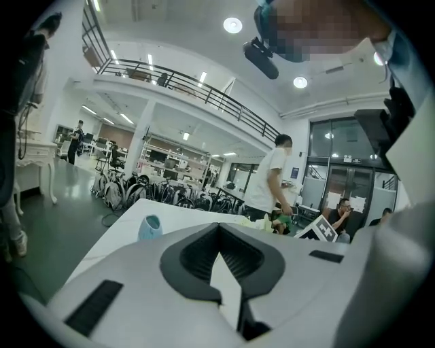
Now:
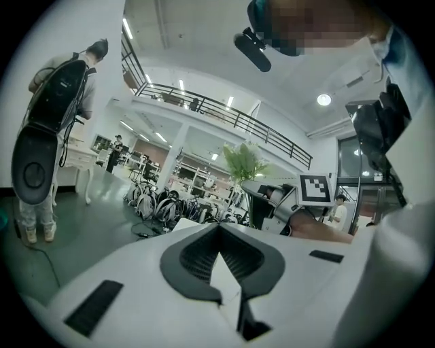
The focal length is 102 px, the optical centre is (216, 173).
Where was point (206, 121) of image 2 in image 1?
[175, 97]
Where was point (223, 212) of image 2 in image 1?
[197, 192]
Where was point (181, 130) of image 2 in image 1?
[147, 108]
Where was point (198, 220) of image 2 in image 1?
[172, 202]
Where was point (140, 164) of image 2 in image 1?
[106, 152]
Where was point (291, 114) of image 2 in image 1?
[266, 94]
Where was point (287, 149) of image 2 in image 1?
[260, 128]
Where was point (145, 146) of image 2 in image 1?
[111, 131]
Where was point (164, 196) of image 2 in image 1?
[132, 181]
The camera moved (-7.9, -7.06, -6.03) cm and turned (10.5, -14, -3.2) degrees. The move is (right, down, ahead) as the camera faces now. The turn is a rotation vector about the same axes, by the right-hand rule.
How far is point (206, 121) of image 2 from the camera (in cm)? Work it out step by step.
Same point in image 1: (175, 97)
Lens distortion: too large to triangulate
Depth ≈ 274.5 cm
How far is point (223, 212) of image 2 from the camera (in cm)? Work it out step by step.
Same point in image 1: (197, 192)
Lens distortion: small
Without the rotation = (197, 192) rotated by (-10.5, 14, 3.2) degrees = (220, 211)
Disparity in x = 220 - 223 = -3 px, too small to triangulate
Depth ≈ 265.8 cm
